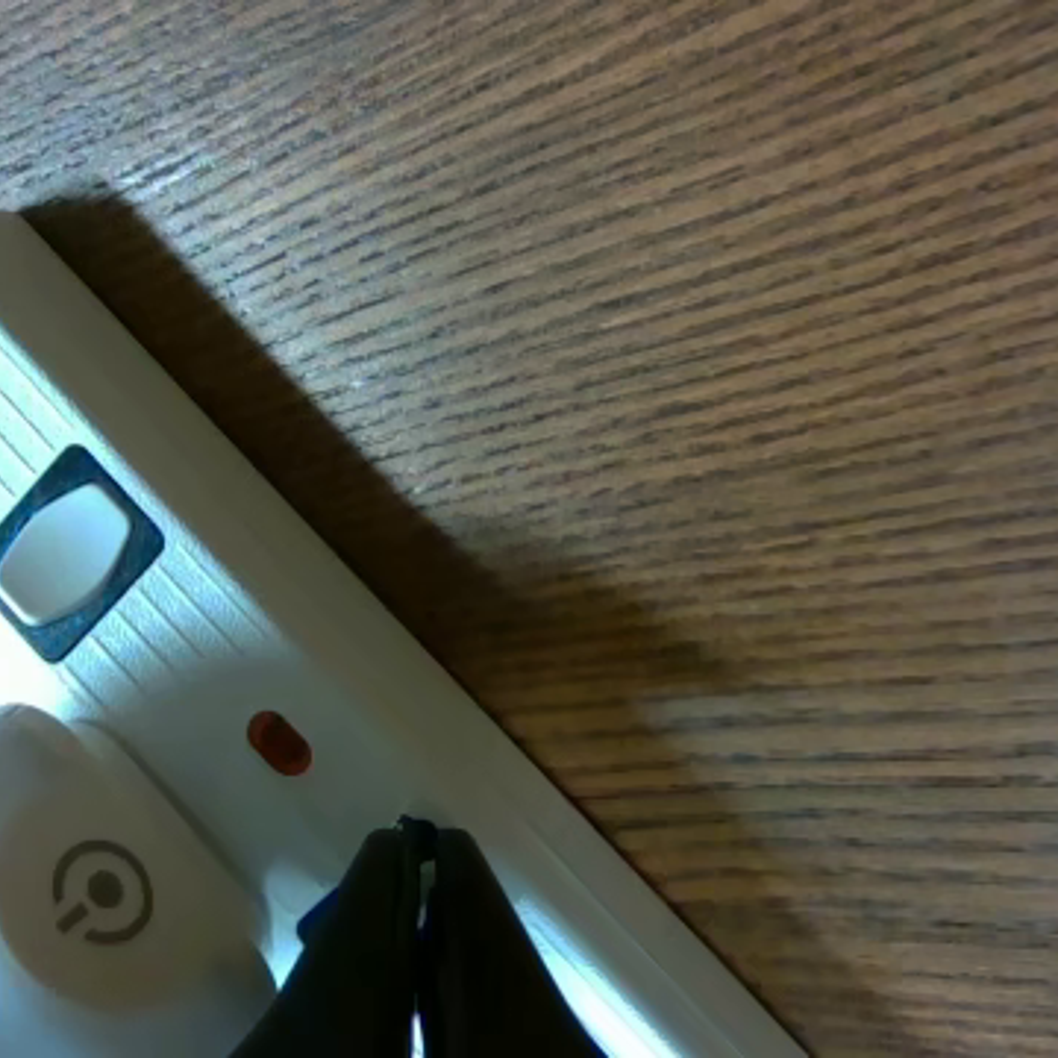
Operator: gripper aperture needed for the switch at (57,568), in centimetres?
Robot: 1.1 cm
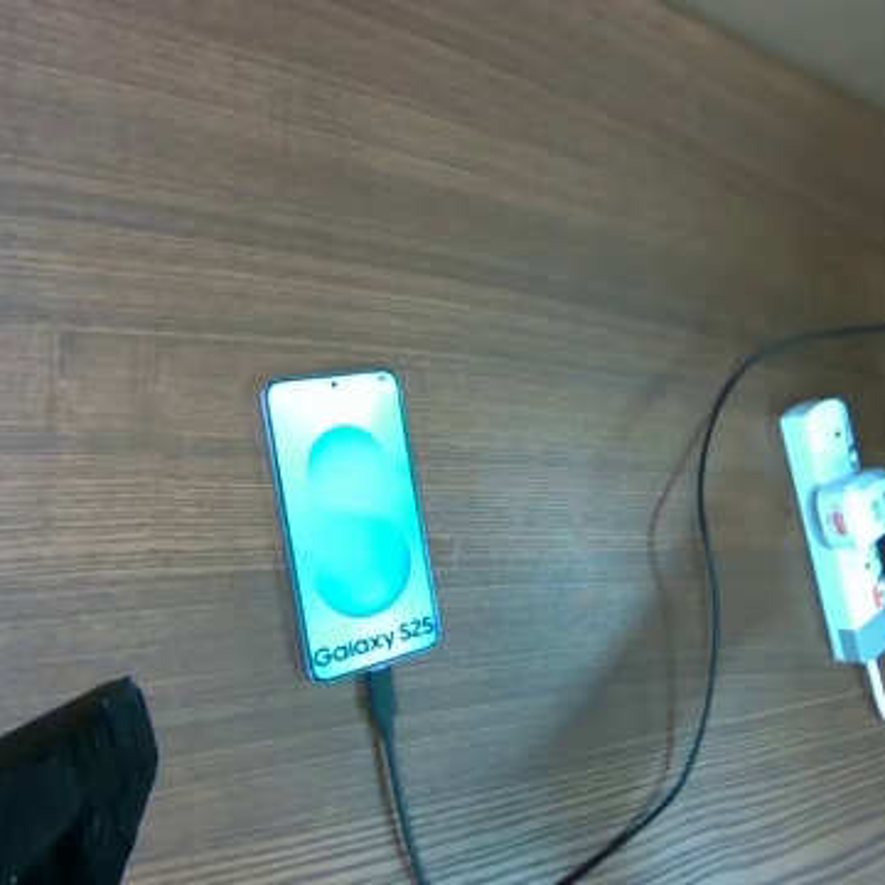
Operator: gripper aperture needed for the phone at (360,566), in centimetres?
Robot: 6.7 cm
